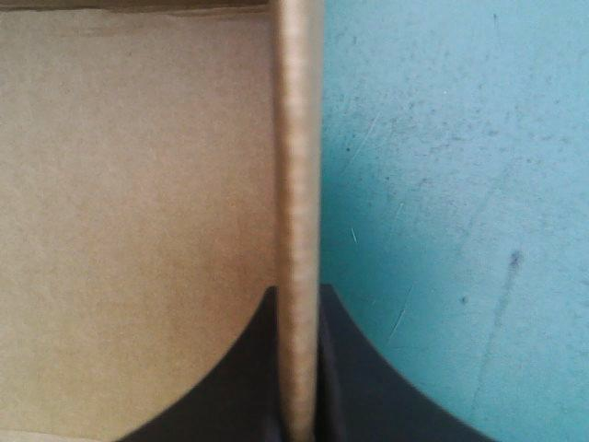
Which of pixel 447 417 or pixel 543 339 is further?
pixel 543 339

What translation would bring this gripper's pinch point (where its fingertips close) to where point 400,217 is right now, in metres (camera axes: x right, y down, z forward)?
(0.067, -0.021, 0.166)

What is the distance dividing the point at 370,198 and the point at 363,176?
15 millimetres

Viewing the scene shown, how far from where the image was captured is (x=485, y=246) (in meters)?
0.277

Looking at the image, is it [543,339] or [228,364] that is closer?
[228,364]

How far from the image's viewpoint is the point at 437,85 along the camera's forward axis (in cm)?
28.6

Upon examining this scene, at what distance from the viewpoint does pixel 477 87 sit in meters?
0.281

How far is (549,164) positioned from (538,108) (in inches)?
1.34

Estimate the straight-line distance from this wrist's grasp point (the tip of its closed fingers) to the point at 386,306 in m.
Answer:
0.180

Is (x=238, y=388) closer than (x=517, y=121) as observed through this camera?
Yes

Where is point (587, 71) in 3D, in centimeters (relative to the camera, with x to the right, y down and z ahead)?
(17.2, -7.5, 26.8)

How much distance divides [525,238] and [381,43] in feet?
0.491

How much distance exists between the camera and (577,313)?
0.265 metres

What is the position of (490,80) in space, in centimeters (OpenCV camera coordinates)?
(12.0, -7.2, 27.9)

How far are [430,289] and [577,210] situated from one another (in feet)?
0.314

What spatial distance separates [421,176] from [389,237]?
43 mm

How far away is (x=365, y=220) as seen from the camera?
0.962ft

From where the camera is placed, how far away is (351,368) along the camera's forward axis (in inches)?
3.16

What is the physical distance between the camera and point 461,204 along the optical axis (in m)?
0.281

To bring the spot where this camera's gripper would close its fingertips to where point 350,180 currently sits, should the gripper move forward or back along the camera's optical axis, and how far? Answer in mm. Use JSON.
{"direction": "forward", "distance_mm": 174}

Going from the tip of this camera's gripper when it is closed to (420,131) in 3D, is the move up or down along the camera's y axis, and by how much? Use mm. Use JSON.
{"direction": "up", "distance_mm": 75}

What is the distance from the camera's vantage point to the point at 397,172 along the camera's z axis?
11.41 inches

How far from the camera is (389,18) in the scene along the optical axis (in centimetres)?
29.3

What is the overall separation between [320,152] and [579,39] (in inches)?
6.51

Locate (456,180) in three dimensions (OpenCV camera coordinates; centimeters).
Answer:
(10.1, -1.2, 28.2)
